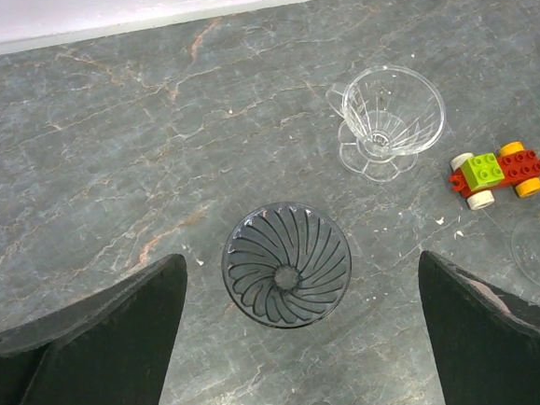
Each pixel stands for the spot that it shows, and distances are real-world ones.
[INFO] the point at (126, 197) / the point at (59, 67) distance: 20.1 cm
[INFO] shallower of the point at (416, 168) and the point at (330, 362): The point at (330, 362)
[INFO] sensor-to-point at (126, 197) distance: 45.6 cm
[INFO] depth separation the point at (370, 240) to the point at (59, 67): 8.9 cm
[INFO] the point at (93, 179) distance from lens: 46.4 cm
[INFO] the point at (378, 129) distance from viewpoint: 48.0 cm
